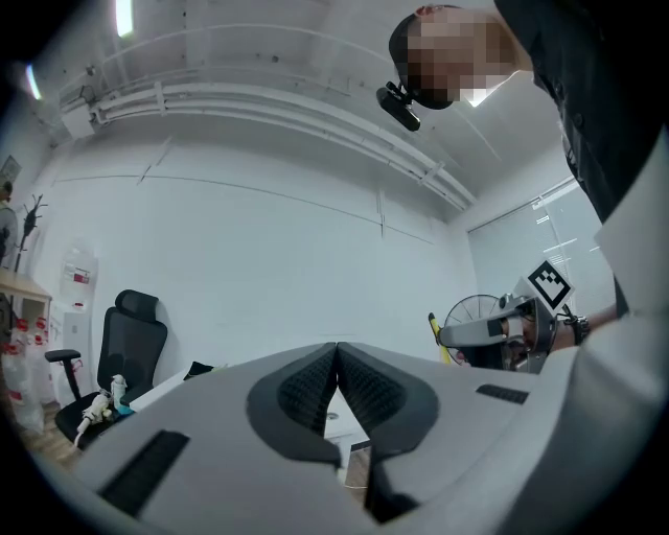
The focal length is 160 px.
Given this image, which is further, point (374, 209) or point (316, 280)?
point (374, 209)

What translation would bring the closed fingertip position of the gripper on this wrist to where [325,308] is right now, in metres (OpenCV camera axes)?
(-0.078, 0.258, 1.055)

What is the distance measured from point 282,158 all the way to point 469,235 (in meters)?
2.666

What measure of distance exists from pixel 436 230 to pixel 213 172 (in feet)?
9.133

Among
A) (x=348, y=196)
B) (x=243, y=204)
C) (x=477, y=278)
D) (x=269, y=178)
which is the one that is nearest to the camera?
(x=243, y=204)

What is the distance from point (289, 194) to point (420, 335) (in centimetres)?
190.6

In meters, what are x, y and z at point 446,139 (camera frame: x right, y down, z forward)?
(1.518, -1.743, 1.509)

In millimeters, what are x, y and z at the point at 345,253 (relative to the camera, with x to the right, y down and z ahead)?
(92, -124, 1358)

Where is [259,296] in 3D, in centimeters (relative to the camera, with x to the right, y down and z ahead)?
(-51.2, 19.6, 100.7)

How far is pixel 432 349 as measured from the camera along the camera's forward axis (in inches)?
58.84

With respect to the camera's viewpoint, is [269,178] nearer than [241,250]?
No

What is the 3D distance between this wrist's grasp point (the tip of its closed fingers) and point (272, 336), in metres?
1.044

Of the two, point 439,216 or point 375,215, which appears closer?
point 375,215

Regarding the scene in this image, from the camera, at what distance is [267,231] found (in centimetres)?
113.8

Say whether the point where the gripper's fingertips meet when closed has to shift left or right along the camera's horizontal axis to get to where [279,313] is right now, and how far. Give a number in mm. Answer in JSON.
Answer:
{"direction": "left", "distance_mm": 388}

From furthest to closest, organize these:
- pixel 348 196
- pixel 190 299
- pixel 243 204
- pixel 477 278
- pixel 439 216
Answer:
pixel 439 216, pixel 477 278, pixel 348 196, pixel 243 204, pixel 190 299

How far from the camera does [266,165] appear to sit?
50.21 inches

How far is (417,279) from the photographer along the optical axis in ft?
5.388

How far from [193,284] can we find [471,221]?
10.693 ft

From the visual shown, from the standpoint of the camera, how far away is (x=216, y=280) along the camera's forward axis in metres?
0.916

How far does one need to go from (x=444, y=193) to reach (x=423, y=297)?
1.411 metres

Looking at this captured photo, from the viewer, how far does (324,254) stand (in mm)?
1278

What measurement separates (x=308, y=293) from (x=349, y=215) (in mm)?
844

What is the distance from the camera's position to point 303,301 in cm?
111.7

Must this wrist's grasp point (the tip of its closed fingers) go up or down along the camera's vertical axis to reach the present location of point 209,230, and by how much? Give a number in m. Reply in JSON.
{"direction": "up", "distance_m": 0.328}

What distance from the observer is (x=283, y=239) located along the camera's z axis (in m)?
1.176

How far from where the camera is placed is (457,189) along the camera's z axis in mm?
1638
